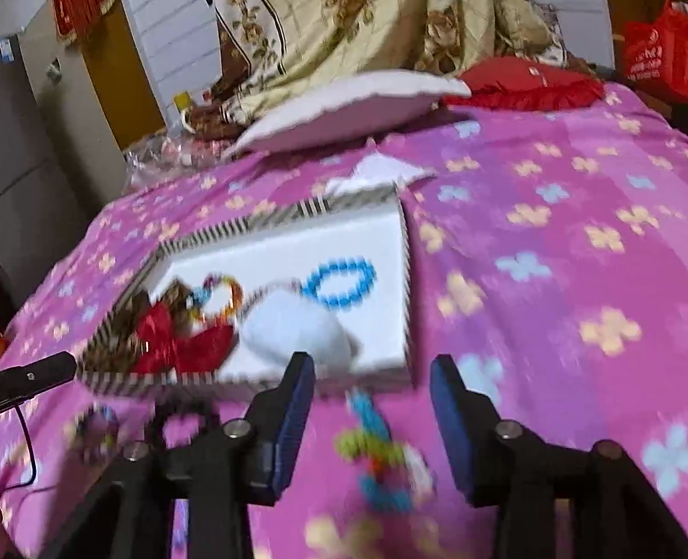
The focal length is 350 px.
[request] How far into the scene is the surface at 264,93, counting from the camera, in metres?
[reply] 0.88
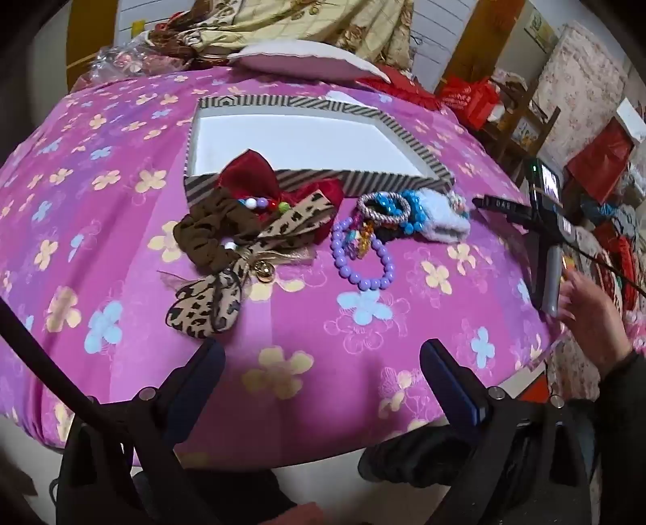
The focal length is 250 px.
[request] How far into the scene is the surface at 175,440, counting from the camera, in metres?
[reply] 0.06
